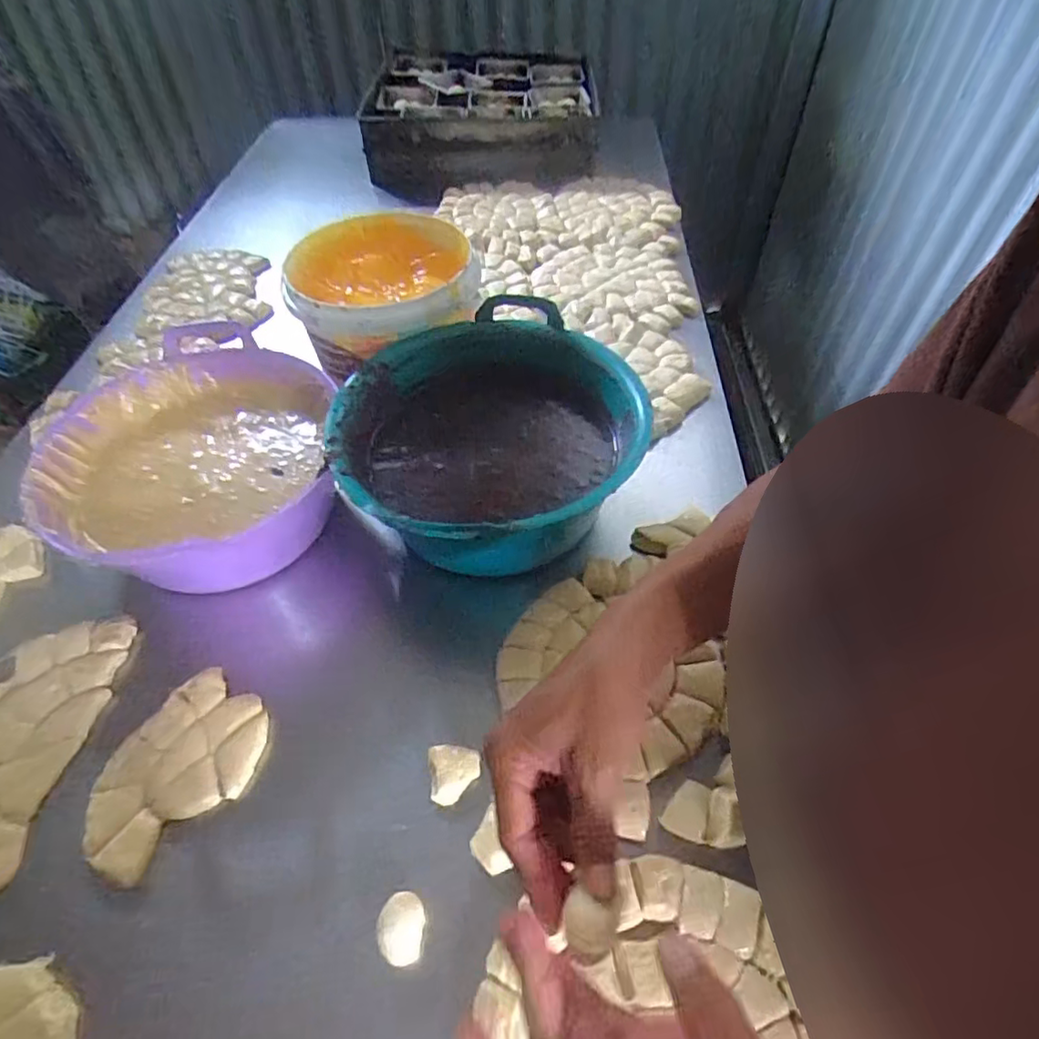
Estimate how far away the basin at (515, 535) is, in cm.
62.6
